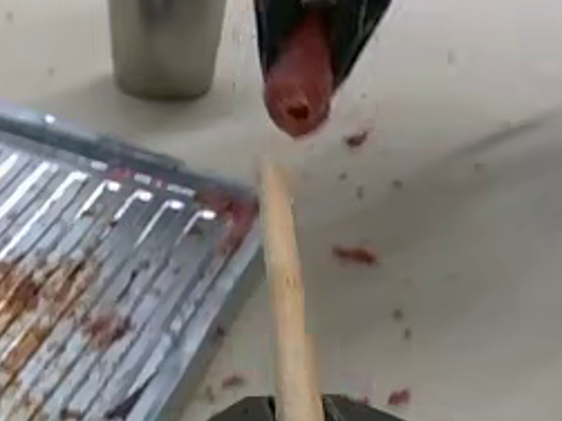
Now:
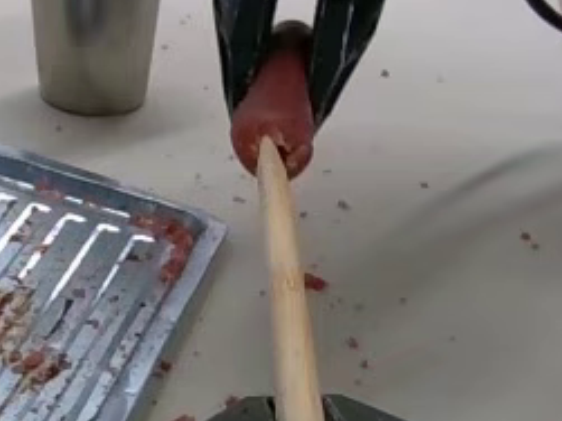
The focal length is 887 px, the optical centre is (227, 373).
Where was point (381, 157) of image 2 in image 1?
[437, 139]
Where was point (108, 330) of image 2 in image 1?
[170, 297]
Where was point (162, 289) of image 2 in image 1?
[220, 261]
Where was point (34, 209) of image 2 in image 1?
[106, 187]
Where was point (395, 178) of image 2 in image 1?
[449, 158]
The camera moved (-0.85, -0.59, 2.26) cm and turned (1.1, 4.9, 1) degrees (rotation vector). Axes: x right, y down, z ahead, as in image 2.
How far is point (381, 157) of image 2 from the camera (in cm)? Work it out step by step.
In image 1: (437, 139)
Lens distortion: small
Without the rotation = (437, 139) rotated by (-1.1, -4.9, -1) degrees = (354, 158)
Shift in x = 354 - 381 = -27 px
Pixels from centre = 354 - 227 = 127 px
Depth = (focal length * move right - pixels from centre * move ahead) / shift = (887 * (-0.85) - 127 * 2.26) / (-27) = (-753.95 - 287.02) / (-27) = -1040.97 / (-27) = 38.6 cm
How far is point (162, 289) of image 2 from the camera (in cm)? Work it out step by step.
In image 1: (220, 261)
Lens distortion: small
Without the rotation = (220, 261) rotated by (-1.1, -4.9, -1) degrees = (142, 279)
Shift in x = 142 - 162 = -20 px
Pixels from centre = 142 - 227 = -85 px
Depth = (focal length * move right - pixels from centre * move ahead) / shift = (887 * (-0.85) - (-85) * 2.26) / (-20) = (-753.95 - (-192.1)) / (-20) = -561.85 / (-20) = 28.1 cm
